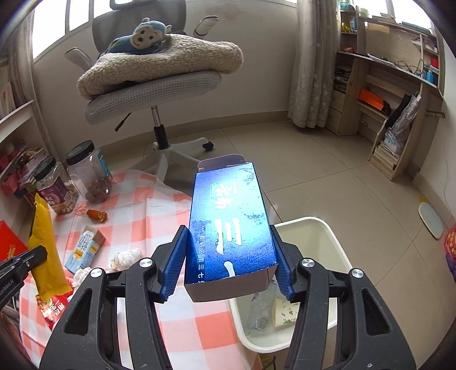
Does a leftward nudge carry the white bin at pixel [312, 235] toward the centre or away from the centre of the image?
Toward the centre
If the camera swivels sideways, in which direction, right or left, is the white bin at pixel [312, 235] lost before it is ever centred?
Left
